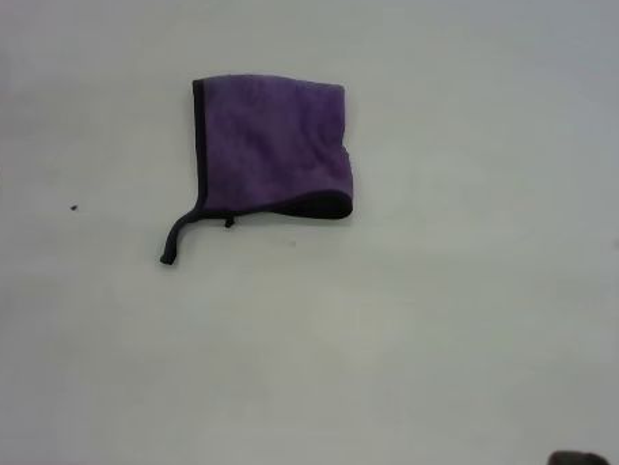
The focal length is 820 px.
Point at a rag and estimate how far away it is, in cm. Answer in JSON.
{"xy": [270, 148], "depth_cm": 57.7}
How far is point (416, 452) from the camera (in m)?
0.49
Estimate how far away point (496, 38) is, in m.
0.66
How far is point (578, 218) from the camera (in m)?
0.57
